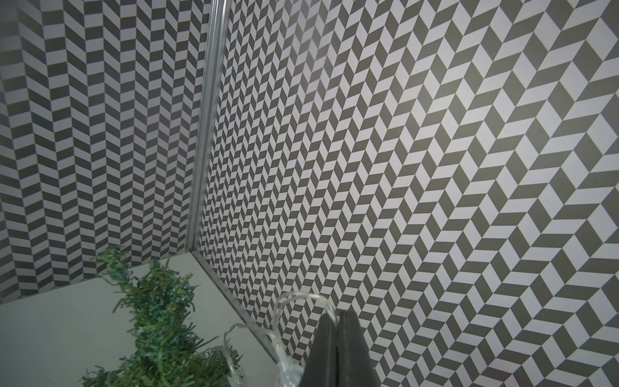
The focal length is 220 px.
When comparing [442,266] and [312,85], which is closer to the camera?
[442,266]

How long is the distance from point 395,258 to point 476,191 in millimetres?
155

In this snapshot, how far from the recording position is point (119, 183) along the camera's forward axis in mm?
580

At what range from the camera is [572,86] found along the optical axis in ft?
0.792

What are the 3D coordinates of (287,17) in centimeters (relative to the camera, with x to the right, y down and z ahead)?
(-6.2, -35.6, 45.7)

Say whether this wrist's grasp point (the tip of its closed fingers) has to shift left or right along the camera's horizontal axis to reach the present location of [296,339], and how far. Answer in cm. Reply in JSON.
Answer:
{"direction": "left", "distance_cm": 5.3}

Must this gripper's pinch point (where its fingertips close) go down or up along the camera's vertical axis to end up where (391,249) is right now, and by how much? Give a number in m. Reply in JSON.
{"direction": "down", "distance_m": 0.033}

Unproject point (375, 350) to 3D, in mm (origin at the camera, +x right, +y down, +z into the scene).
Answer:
(111, 272, 415)

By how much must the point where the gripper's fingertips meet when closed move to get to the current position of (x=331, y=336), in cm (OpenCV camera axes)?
(0.5, -0.5, -1.8)

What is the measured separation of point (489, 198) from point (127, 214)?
0.857 m

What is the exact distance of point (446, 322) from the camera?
0.337 meters

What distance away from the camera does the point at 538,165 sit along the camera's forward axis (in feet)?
0.860

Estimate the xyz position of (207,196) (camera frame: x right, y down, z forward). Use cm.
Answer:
(-36.8, -0.6, 72.6)

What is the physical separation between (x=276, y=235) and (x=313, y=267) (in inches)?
4.92

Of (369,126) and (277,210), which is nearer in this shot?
(369,126)

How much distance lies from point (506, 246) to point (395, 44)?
320 mm

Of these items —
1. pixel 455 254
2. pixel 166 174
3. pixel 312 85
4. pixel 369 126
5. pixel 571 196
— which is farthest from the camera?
pixel 166 174

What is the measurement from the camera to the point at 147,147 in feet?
1.934

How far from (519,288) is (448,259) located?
8.3 cm

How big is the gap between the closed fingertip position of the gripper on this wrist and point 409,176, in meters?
0.305

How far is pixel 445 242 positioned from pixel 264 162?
416 mm

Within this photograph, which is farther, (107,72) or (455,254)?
(107,72)

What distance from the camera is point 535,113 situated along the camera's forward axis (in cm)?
26.0

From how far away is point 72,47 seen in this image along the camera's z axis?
42.3 centimetres

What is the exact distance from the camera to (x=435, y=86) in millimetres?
317

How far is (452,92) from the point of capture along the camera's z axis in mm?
306

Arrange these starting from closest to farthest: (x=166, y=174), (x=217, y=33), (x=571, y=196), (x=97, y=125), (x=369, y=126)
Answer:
(x=571, y=196), (x=369, y=126), (x=97, y=125), (x=217, y=33), (x=166, y=174)
